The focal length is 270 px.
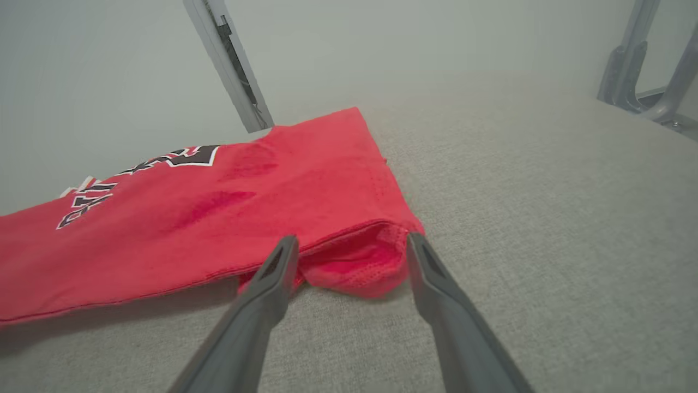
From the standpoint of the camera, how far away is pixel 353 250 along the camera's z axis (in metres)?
0.144

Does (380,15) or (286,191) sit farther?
(380,15)

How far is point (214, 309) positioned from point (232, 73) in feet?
1.932

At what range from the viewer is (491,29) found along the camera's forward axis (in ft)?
1.941

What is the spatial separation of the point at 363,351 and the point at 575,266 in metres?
0.112

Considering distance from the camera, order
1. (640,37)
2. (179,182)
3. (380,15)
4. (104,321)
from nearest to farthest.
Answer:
(104,321) < (179,182) < (380,15) < (640,37)

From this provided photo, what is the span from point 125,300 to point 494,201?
0.750 feet

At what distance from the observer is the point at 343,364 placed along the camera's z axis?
0.119 meters

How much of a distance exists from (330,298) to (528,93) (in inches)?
11.72

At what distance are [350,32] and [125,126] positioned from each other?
1.795ft

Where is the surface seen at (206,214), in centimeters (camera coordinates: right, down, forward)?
(-9.8, -0.2, 18.4)

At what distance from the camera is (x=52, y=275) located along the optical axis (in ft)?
0.539

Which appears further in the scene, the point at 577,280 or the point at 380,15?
the point at 380,15

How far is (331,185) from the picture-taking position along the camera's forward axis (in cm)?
17.6

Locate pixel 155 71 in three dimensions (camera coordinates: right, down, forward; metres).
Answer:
(-0.402, -0.305, 0.548)

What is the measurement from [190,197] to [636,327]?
251 mm

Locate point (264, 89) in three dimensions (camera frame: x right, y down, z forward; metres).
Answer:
(-0.191, -0.292, 0.609)

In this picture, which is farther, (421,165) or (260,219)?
(421,165)

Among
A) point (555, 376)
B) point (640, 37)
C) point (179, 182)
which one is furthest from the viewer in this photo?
point (640, 37)

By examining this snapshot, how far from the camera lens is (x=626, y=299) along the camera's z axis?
4.58 inches

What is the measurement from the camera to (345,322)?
0.438 feet

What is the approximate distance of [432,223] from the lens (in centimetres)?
16.9

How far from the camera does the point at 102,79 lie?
0.539 meters
